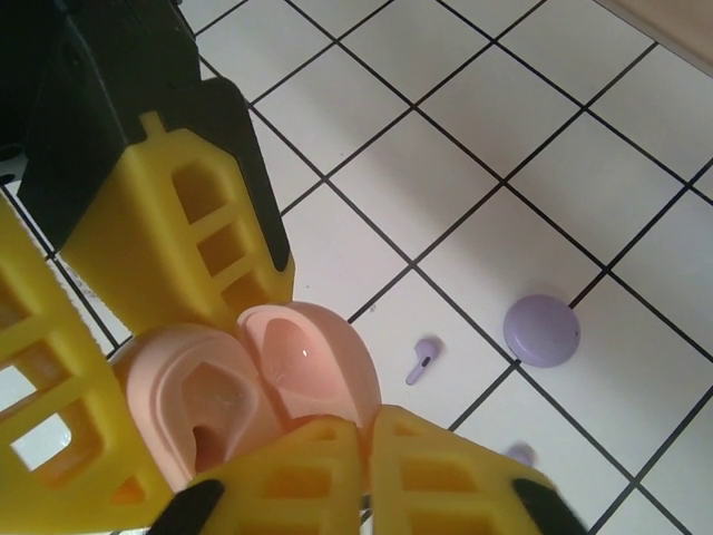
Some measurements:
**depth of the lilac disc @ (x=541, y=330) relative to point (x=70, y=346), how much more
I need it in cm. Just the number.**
22.7

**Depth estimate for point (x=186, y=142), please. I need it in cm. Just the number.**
7.4

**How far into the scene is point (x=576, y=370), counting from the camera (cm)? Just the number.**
29.8

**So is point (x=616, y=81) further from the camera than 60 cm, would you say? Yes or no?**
No.

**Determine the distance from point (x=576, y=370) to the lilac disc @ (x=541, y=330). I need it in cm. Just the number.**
4.1

